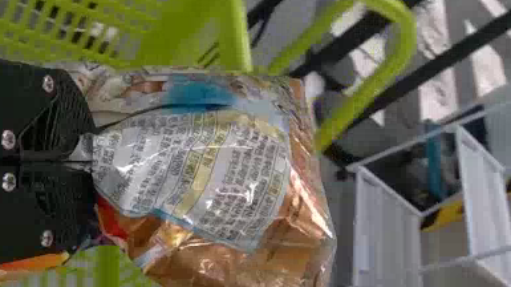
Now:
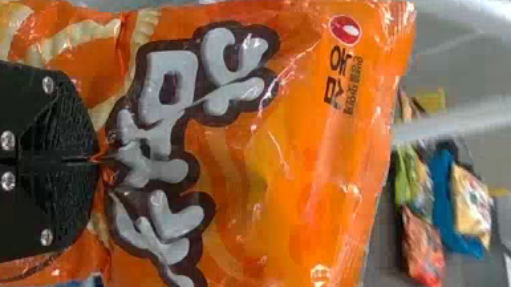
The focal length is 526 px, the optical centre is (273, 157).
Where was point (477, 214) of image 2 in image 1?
out of view
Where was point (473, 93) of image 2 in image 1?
out of view
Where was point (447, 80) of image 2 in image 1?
out of view
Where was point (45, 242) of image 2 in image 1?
on the gripper
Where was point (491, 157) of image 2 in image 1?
out of view
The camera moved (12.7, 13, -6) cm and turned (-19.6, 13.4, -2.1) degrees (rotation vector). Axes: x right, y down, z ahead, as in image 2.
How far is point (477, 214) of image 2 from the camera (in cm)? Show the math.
Match in image 1: out of view, so can't triangulate
Depth ≈ 138.2 cm
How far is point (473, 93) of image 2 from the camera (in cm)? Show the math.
Match in image 1: out of view, so can't triangulate
Depth ≈ 158.5 cm
